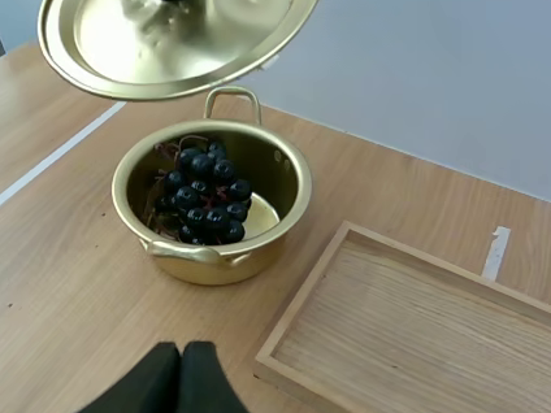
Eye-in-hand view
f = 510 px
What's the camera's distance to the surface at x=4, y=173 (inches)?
around 20.5 in
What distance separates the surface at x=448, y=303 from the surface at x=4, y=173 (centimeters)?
around 45.7 cm
